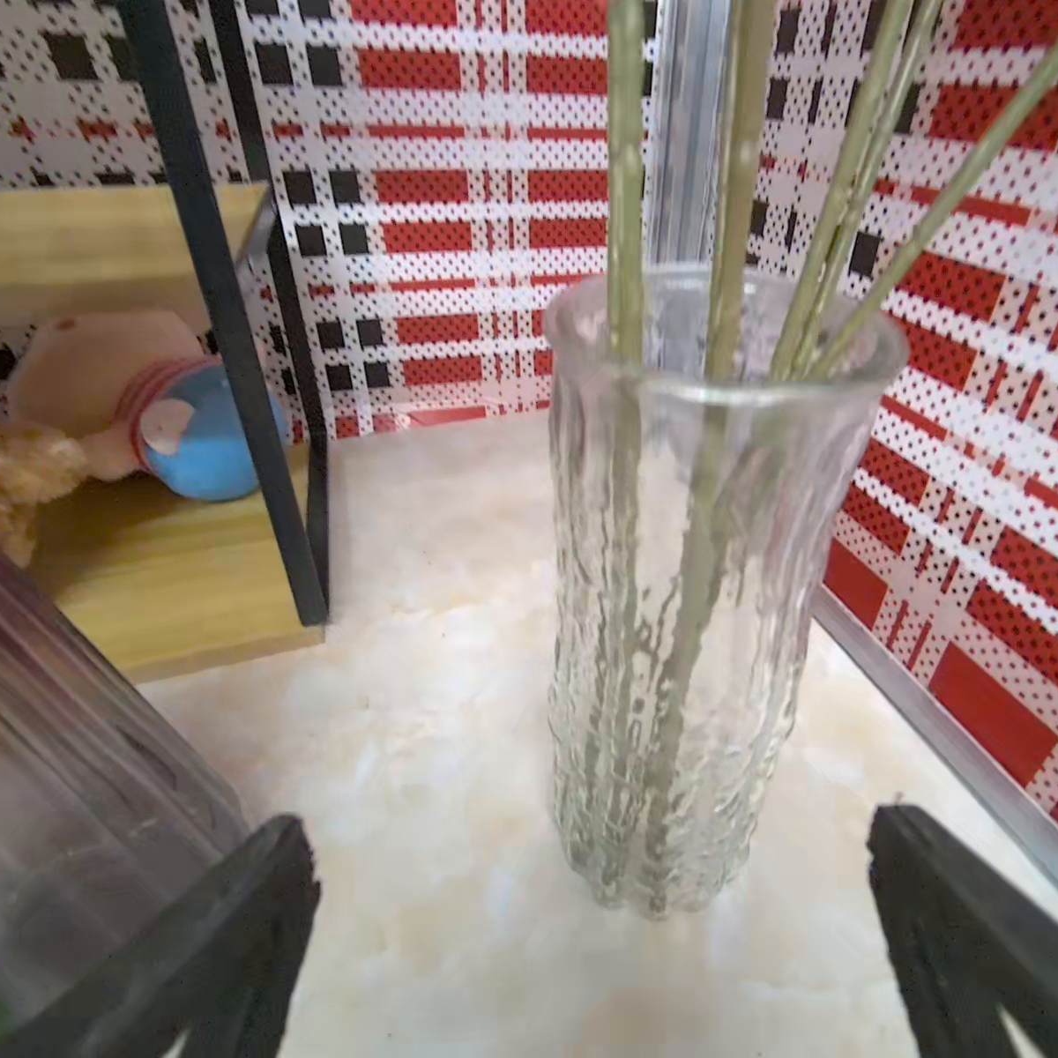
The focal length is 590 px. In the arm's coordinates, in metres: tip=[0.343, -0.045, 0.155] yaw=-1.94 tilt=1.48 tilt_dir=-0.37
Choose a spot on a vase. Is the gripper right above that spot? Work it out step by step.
Vase: pixel (702, 475)
Going straight down, the gripper lands: below the picture
Error right in the picture ≈ 0.021 m
Error up in the picture ≈ 0.047 m
Picture right, in the arm's axes = (cos(yaw), sin(yaw)) = (cos(-1.94), sin(-1.94)) = (-0.361, -0.933)
Picture up, in the arm's axes = (-sin(yaw), cos(yaw)) = (0.933, -0.361)
Move = error right × picture right + error up × picture up = 0.021 × (-0.361, -0.933) + 0.047 × (0.933, -0.361) = (0.036, -0.037) m
Target = tip + move = (0.343, -0.045) + (0.036, -0.037) = (0.379, -0.082) m
Length of the move = √(0.036² + (-0.037)²) = 0.052 m
Lined up (within 0.02 m)? 0.052 ≥ 0.02, so no
